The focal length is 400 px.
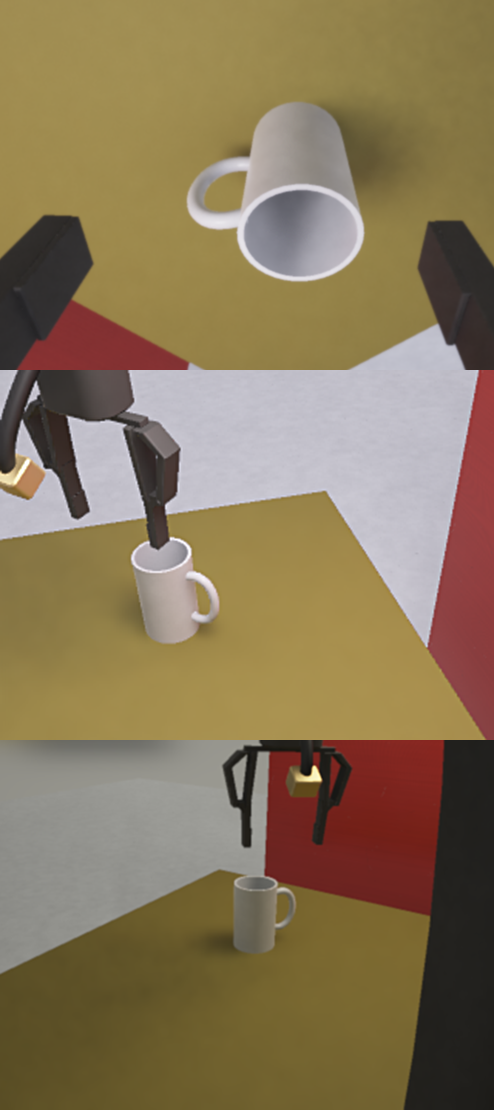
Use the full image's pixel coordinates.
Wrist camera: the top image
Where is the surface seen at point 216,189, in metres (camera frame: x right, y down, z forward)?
(-0.023, 0.004, 0.328)

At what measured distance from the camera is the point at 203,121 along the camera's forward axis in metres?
0.295

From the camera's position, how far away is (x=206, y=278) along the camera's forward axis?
1.269ft

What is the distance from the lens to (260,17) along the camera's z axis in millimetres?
251

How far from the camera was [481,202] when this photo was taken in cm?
31.1

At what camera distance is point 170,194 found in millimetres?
335

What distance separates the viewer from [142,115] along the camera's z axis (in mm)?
298

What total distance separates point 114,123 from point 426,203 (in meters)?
0.252

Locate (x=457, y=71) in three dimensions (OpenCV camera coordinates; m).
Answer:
(0.143, -0.077, 0.255)

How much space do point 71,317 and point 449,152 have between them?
62.4cm

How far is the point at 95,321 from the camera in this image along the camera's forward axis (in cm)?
69.8

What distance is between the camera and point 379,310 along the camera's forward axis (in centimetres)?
39.4

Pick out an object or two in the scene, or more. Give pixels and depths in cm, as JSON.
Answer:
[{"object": "mug", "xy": [291, 217], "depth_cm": 27.2}]
